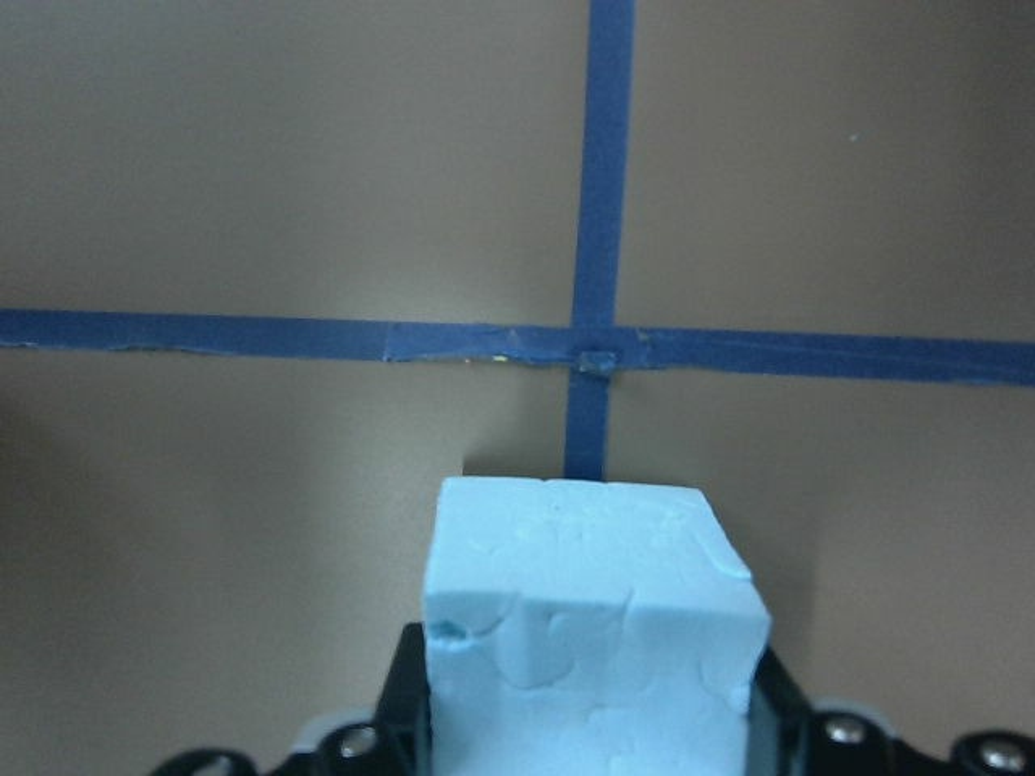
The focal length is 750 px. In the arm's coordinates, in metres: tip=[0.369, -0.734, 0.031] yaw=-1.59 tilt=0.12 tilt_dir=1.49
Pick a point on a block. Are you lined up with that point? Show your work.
Block: pixel (599, 618)
Going straight down, the gripper lands at: (577, 663)
Gap right in the picture ≈ 0.006 m
Gap up in the picture ≈ 0.023 m
Picture right, in the arm's axes = (cos(yaw), sin(yaw)) = (cos(-1.59), sin(-1.59)) = (-0.019, -1.000)
Picture up, in the arm's axes = (-sin(yaw), cos(yaw)) = (1.000, -0.019)
Move = gap right · picture right + gap up · picture up = 0.006 · (-0.019, -1.000) + 0.023 · (1.000, -0.019) = (0.023, -0.006) m
New position = tip + move = (0.369, -0.734) + (0.023, -0.006) = (0.392, -0.740) m
Length of the move = √(0.023² + (-0.006)²) = 0.024 m
Lined up (within 0.02 m)? 0.024 ≥ 0.02, so no
